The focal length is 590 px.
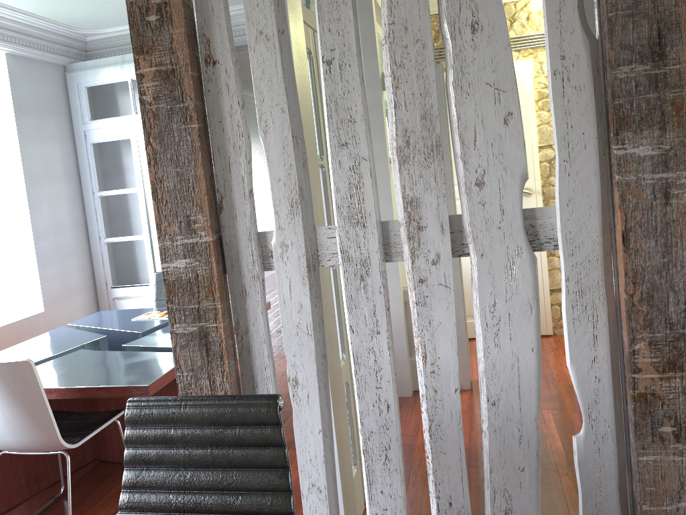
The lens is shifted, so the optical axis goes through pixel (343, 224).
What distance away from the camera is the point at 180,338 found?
1.79 meters

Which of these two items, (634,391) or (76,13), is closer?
(634,391)

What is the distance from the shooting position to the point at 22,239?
15.9 ft

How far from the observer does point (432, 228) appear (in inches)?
64.4

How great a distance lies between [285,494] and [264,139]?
94 cm

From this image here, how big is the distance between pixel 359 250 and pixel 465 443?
204cm

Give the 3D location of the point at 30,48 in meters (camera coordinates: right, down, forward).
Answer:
(-2.57, -1.44, 4.87)

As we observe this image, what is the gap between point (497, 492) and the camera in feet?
5.50

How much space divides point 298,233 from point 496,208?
562 mm

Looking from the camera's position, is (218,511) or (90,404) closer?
(218,511)

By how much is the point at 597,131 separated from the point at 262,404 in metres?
1.09

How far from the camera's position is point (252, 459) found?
1.44m

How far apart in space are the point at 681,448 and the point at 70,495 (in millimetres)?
2427

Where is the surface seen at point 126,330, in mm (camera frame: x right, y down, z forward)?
(-1450, 708, 3969)

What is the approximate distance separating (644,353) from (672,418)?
0.60 feet

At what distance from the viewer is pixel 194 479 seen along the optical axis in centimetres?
147

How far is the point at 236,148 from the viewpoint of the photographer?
1.73 m

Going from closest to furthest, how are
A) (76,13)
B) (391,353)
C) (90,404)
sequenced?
1. (391,353)
2. (90,404)
3. (76,13)

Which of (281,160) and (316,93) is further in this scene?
(316,93)

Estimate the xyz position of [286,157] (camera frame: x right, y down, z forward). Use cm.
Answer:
(-16, -19, 171)

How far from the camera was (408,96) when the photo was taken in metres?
1.61

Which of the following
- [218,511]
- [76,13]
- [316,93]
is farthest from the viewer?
[76,13]

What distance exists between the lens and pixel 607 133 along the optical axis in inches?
60.2
